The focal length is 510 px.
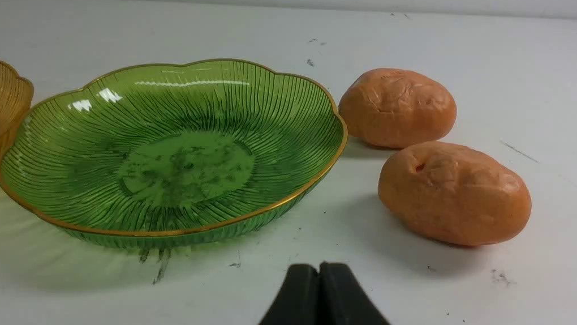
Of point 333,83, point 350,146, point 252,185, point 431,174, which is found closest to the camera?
point 431,174

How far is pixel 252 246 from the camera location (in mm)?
335

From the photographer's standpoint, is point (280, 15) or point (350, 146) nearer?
point (350, 146)

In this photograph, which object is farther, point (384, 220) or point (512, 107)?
point (512, 107)

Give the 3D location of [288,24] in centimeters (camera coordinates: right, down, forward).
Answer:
(0.0, -18.6, 69.1)

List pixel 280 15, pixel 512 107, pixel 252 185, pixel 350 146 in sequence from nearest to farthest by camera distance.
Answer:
pixel 252 185, pixel 350 146, pixel 512 107, pixel 280 15

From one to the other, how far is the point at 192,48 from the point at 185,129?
7.84 inches

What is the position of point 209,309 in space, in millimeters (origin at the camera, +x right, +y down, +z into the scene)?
(-45, 84, 293)

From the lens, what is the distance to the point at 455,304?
0.958 feet

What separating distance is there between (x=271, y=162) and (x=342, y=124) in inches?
2.57

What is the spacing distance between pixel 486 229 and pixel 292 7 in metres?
0.54

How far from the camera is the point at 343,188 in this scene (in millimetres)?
385

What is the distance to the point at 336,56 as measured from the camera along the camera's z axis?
0.60m

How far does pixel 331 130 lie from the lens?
15.74 inches

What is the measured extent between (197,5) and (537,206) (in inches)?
22.32

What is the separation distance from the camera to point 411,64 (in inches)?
22.73

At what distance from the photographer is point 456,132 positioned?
45.2 centimetres

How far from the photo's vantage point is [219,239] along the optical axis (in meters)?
0.32

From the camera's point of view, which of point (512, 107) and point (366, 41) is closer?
point (512, 107)

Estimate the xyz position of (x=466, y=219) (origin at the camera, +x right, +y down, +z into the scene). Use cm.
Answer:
(10.4, 3.4, 29.8)

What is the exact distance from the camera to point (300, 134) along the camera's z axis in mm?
431

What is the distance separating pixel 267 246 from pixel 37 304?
0.14 metres

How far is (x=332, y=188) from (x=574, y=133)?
0.23 metres
